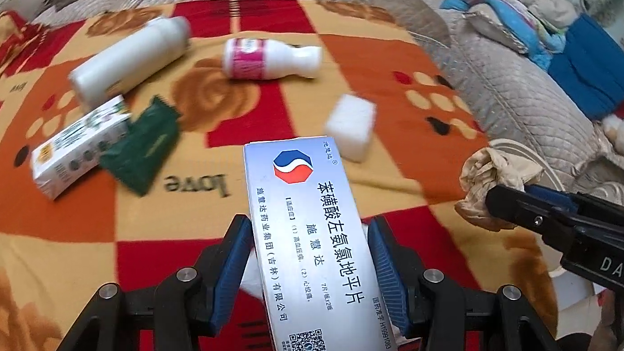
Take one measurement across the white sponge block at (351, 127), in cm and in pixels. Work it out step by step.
True size ≈ 4.2 cm
Edge pixels: (327, 119), (372, 134)
Size in the image = √((372 − 327)² + (134 − 119)²) = 47 px
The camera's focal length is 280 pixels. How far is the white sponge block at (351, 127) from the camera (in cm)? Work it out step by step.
Depth = focal length × true size ÷ size in the image = 280 × 4.2 ÷ 47 = 25.0 cm
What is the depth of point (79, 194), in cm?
19.4
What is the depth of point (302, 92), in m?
0.315
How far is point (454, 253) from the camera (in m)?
0.203
